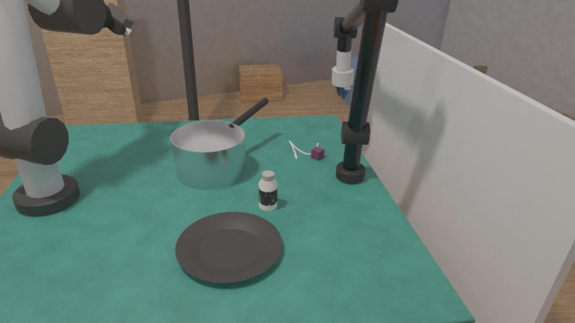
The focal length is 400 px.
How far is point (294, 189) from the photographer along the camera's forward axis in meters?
1.09

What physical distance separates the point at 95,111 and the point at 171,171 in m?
1.71

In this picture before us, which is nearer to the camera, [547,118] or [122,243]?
[547,118]

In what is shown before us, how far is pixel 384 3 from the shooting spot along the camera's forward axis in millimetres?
816

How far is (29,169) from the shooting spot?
36.43 inches

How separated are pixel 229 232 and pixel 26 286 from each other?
402mm

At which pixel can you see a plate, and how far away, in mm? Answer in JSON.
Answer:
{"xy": [228, 247], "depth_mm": 877}

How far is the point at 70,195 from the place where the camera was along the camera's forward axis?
988 mm

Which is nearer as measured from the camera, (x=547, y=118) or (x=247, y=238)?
(x=547, y=118)

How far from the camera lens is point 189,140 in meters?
1.19

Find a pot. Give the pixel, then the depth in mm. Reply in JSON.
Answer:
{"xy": [211, 163], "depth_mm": 1037}

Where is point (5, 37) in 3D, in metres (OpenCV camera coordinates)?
(-0.563, -0.248, 0.806)

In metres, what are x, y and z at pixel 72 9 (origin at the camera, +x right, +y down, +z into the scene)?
(-0.465, -0.329, 0.874)

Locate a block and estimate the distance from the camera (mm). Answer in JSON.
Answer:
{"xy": [317, 153], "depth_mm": 1220}

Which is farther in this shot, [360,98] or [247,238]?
[360,98]

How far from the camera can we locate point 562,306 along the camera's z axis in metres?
1.58

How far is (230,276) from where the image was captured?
0.79 m

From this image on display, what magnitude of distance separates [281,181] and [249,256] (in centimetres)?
31.3

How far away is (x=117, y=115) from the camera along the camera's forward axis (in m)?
2.61

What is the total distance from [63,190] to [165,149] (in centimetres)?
34.0

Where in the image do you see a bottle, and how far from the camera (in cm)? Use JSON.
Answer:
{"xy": [267, 191], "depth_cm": 97.4}
